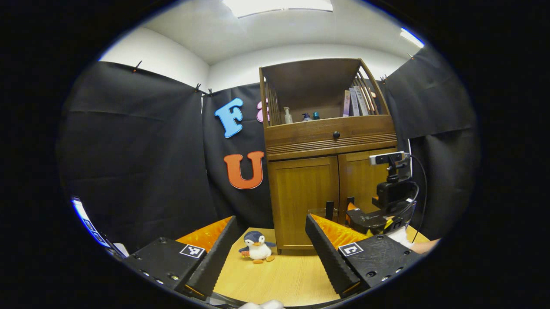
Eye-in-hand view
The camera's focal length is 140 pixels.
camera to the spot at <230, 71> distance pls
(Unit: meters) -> Roughly 1.370m.
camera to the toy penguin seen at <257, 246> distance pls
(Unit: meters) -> Roughly 0.519m.
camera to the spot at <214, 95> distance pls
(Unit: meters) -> Roughly 1.027m.
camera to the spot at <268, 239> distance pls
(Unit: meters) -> Roughly 0.753m.
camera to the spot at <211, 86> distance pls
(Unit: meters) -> Roughly 1.370m.
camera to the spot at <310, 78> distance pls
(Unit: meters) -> Roughly 0.674m.
